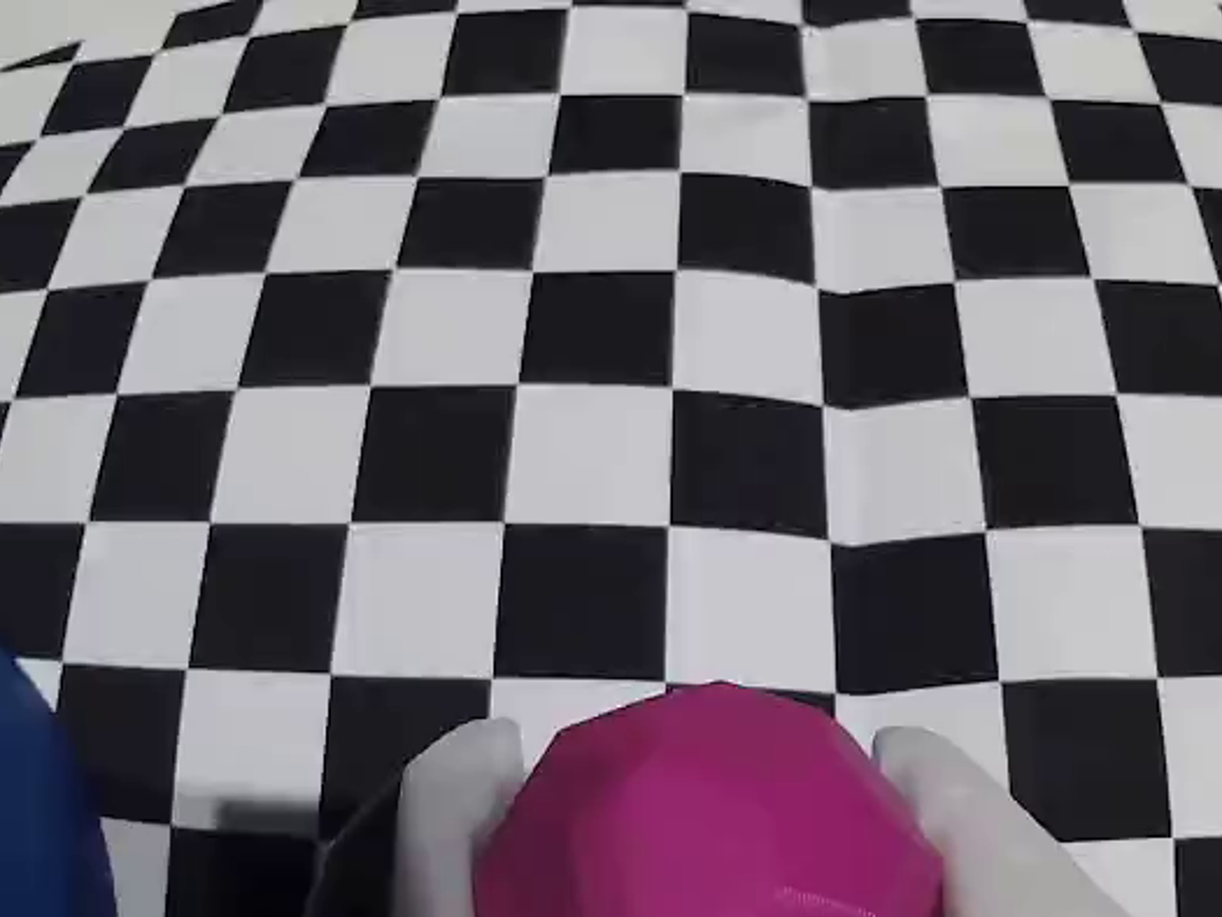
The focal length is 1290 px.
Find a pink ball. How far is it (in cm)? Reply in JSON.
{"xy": [713, 885], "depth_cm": 8.3}
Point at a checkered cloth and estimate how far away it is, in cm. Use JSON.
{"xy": [413, 366], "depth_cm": 16.4}
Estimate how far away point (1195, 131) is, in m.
0.190
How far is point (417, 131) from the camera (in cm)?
18.5
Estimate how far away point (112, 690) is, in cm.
14.3
